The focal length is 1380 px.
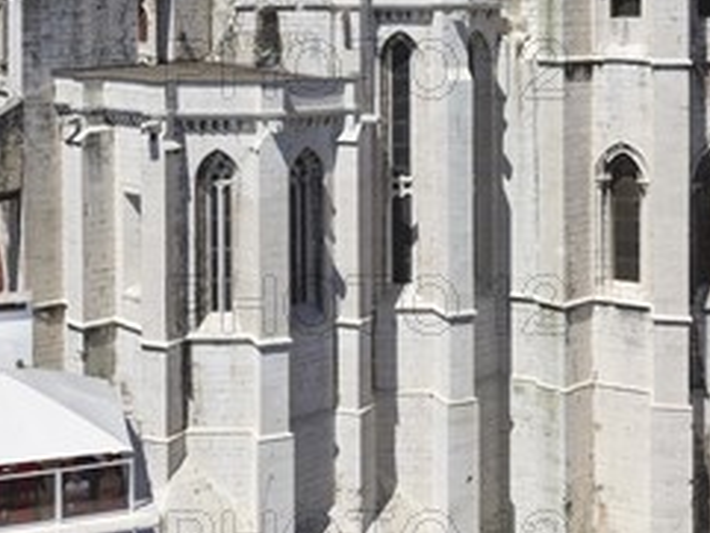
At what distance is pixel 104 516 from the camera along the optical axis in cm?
1747

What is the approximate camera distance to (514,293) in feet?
79.2

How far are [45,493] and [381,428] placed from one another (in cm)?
738

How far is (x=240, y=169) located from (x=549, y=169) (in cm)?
563

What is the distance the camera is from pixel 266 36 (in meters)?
24.3

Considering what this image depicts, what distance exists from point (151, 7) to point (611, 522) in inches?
503

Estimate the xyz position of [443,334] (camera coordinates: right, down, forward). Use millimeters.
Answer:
(1461, 1104, 22800)

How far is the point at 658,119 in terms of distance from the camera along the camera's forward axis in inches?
884

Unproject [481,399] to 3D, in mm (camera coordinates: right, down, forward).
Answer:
(2195, 2275, 23978)

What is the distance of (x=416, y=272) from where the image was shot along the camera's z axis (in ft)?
76.2

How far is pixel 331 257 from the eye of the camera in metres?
22.2

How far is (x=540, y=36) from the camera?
2320cm

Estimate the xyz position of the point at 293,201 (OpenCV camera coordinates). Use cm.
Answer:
(-96, -103, 2180)

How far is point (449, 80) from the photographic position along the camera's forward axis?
2243 centimetres

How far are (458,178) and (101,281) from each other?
6.04m

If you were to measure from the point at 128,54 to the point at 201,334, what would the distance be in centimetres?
653

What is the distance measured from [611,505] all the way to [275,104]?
926 cm

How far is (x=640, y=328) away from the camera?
23.4 meters
